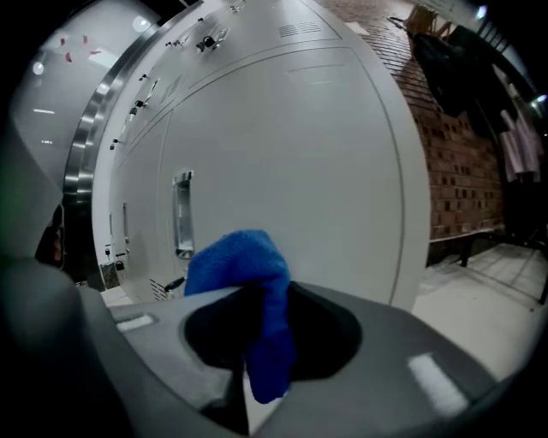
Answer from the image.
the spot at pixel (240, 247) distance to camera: 8.7 centimetres
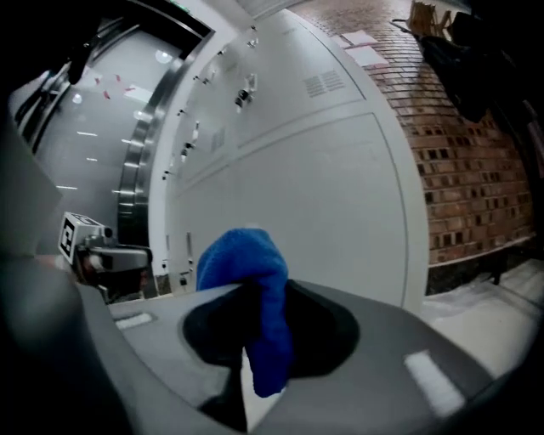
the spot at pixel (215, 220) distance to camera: 29.3 centimetres
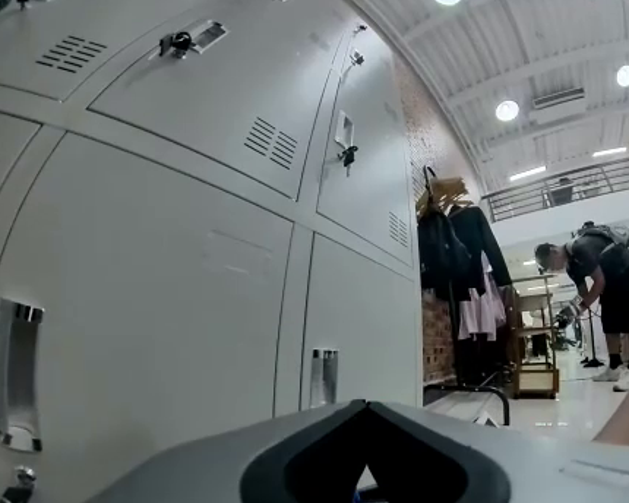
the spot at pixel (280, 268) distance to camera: 24.9 centimetres
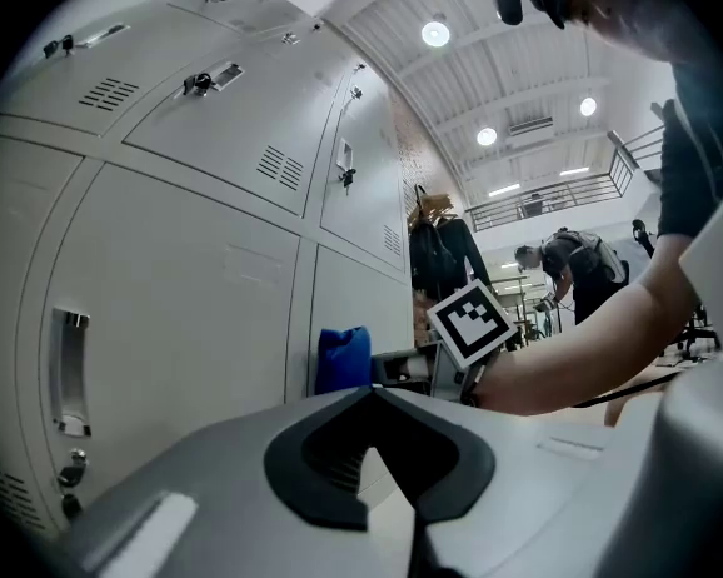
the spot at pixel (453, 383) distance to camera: 14.5 centimetres
